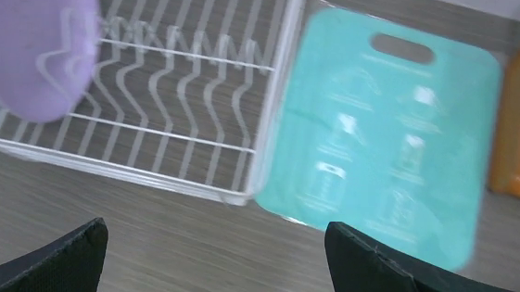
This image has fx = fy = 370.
- lateral gap from the gripper to the teal cutting board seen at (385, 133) (cm): 19.2 right
- L/R of the dish rack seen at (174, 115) w.r.t. gripper: left
- fingertip-to-lavender plate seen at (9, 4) lateral offset (cm): 19.7 left
- camera depth of the dish rack (cm): 44.2
